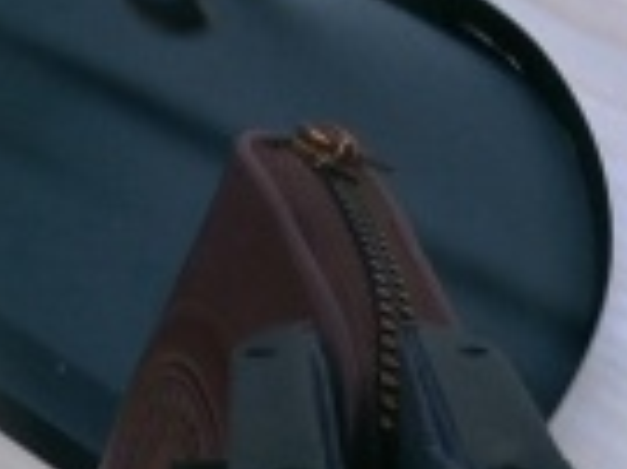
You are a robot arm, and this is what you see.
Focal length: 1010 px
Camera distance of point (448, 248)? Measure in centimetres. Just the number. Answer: 26.2
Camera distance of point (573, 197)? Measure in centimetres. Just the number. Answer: 25.9
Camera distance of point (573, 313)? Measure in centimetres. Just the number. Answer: 25.4
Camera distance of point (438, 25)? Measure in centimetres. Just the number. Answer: 27.3
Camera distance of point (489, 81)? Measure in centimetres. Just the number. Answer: 26.8
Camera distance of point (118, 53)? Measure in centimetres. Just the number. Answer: 29.3
